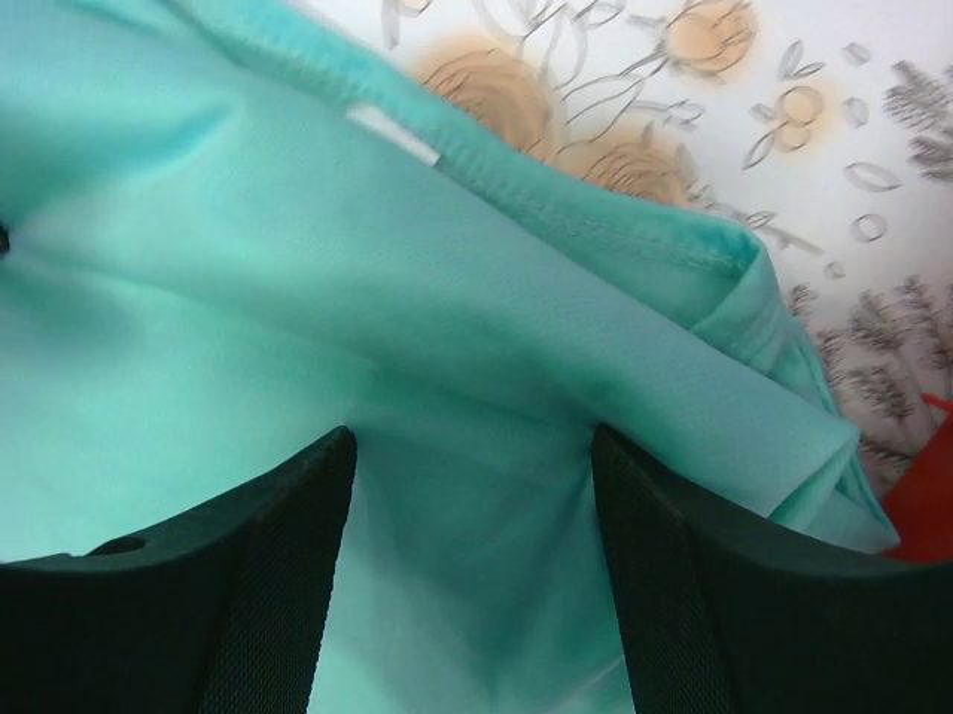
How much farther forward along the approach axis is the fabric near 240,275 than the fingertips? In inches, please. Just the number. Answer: 0.9
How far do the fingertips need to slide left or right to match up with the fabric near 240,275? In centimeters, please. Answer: left by 5.5
